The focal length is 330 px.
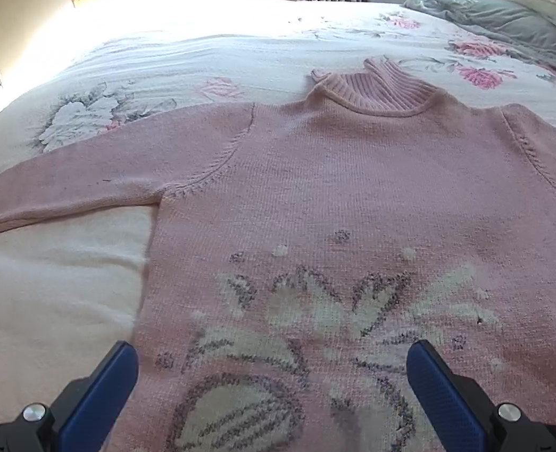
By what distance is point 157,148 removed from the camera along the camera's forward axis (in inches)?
13.44

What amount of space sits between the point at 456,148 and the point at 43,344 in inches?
17.48

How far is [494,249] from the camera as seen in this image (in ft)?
0.80

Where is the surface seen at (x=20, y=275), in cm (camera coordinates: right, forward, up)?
(-23.3, 22.6, -3.9)

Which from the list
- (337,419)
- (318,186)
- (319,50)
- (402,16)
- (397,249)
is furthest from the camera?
(402,16)

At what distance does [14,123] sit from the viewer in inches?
16.84

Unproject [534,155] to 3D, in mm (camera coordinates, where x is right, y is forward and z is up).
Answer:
(300, 291, 91)

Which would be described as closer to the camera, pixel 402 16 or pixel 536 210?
pixel 536 210

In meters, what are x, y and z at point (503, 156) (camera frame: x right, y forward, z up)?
(0.259, 0.307, 0.086)

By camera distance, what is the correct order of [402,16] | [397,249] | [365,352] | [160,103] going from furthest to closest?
[402,16]
[160,103]
[397,249]
[365,352]

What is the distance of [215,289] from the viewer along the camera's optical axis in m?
0.23

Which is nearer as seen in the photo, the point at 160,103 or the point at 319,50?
the point at 160,103

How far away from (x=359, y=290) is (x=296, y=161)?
0.16 m

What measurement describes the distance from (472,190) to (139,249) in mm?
316

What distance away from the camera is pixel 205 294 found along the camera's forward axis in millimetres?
226

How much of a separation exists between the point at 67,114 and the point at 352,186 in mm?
434

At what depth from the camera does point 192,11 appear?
89.2cm

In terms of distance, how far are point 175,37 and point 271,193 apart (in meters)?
0.64

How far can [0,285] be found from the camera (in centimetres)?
21.6

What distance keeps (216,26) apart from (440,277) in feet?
2.60

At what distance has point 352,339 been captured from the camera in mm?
203

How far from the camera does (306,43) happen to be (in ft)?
1.88

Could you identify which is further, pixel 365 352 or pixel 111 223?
pixel 111 223
